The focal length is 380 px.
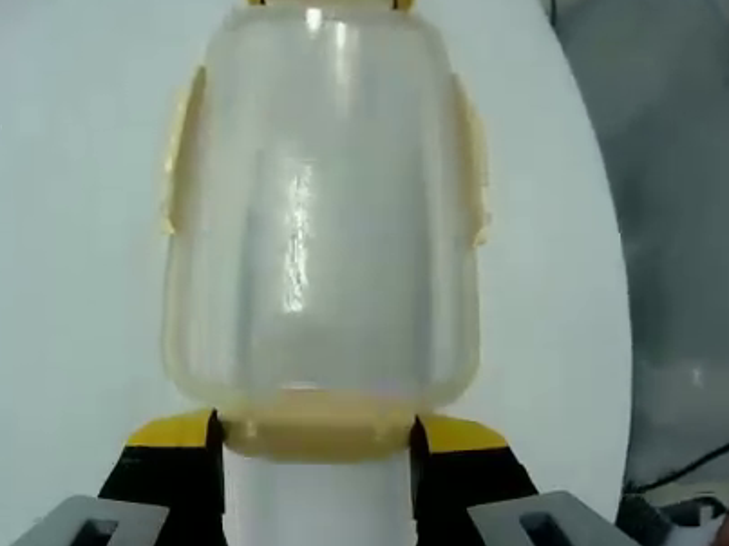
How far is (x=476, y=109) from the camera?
26.5cm

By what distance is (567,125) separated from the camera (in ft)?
0.880

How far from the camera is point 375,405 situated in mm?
117

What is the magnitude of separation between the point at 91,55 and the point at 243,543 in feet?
1.477

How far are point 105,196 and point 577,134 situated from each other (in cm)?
37.8

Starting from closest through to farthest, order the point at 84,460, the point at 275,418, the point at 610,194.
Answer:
the point at 275,418
the point at 84,460
the point at 610,194

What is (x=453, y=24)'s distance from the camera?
0.939 feet

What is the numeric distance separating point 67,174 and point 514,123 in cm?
36.4

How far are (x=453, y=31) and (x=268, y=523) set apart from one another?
40.1 cm

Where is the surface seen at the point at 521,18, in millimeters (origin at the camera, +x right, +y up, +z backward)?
(166, 242, -295)

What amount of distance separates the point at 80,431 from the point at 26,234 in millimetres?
170

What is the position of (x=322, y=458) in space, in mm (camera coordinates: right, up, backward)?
(-12, -63, -118)

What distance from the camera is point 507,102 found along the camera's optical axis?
0.269 m

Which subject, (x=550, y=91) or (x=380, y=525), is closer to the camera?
(x=380, y=525)

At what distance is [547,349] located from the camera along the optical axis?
0.753ft

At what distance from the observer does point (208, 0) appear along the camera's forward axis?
285mm

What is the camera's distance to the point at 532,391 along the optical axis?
224 millimetres

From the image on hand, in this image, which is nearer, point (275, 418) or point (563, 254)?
point (275, 418)

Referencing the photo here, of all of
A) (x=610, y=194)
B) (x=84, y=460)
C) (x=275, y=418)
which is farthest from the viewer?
(x=610, y=194)

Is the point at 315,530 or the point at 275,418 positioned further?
the point at 315,530

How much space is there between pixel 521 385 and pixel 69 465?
318 mm

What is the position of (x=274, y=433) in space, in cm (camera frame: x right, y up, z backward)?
(-2.7, -5.2, -11.2)

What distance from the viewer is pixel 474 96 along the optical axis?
0.268 m
